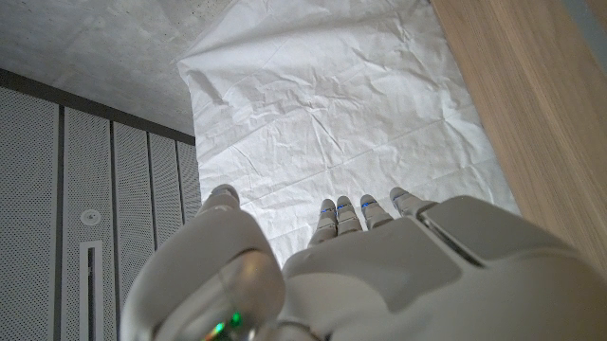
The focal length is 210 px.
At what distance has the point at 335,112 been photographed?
593mm

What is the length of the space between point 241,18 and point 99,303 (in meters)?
1.304

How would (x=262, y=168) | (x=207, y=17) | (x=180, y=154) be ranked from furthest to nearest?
1. (x=180, y=154)
2. (x=207, y=17)
3. (x=262, y=168)

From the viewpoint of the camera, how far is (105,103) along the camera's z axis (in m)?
1.212

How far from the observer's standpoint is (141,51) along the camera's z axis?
97.6 centimetres

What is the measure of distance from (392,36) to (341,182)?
36.8 centimetres

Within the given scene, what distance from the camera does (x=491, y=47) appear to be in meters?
0.356

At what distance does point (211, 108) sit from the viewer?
79.3 cm

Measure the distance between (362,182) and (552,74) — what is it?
343 millimetres

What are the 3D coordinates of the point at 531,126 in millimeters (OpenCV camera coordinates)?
(348, -77, 322)

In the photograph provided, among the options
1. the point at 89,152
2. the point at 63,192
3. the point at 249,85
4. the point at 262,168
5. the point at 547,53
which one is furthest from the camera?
the point at 89,152

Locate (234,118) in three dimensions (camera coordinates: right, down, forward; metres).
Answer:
(-0.247, -0.203, 0.743)

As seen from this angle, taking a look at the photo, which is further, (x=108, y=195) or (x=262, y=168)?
(x=108, y=195)

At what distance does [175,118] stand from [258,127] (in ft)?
3.646

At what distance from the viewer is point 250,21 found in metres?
0.774

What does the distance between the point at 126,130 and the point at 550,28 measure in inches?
68.64

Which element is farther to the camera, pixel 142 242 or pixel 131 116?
pixel 131 116

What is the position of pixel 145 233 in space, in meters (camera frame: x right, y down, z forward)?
(-0.929, 0.282, 1.229)

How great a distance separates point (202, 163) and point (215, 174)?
0.080 metres

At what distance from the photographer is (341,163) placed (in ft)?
1.862

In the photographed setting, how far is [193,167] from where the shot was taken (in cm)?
168.3

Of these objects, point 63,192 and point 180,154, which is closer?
point 63,192

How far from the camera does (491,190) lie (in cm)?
44.1
